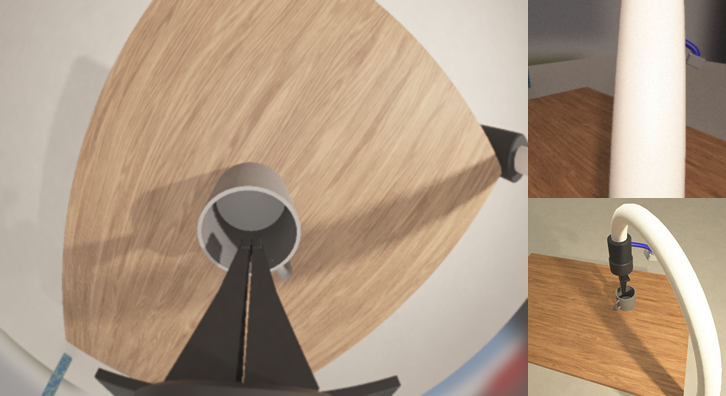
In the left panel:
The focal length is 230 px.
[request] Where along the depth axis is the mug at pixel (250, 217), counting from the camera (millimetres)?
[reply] That's 257 mm.
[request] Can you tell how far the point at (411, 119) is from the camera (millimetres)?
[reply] That's 224 mm.
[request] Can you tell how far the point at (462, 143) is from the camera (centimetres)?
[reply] About 23.4 cm.
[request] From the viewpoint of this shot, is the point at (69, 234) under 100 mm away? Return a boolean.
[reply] false
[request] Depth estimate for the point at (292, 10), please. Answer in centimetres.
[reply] 18.1 cm, roughly.
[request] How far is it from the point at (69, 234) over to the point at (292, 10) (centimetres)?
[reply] My estimate is 41.2 cm.
